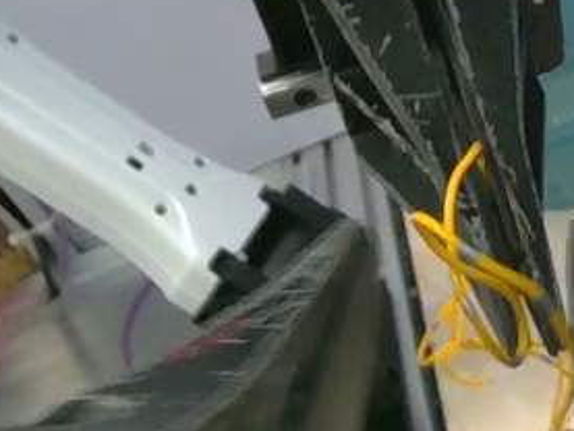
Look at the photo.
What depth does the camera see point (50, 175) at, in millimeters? ~470 mm
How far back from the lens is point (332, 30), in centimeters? ~20.4 cm
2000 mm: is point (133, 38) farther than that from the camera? nope
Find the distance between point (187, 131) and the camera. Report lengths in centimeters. ~81.3 cm
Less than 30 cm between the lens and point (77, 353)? nope
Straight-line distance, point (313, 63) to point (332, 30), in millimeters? ~27 mm
